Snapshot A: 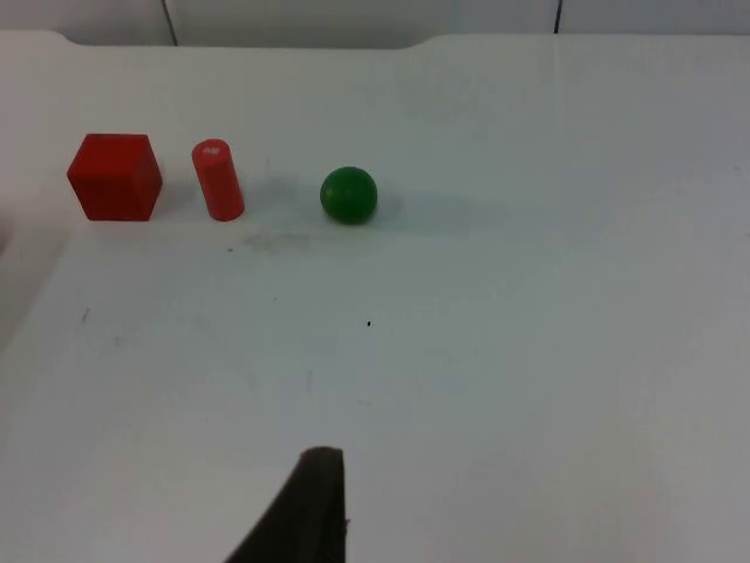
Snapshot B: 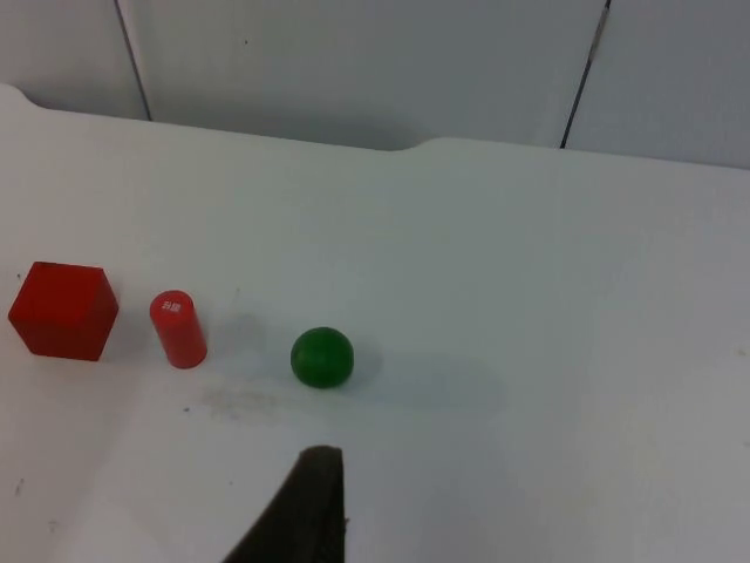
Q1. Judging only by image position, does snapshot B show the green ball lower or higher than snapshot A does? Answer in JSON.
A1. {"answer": "lower"}

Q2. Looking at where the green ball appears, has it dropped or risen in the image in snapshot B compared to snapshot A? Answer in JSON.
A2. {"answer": "dropped"}

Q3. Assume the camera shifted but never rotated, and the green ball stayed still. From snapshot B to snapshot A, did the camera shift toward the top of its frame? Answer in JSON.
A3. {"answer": "no"}

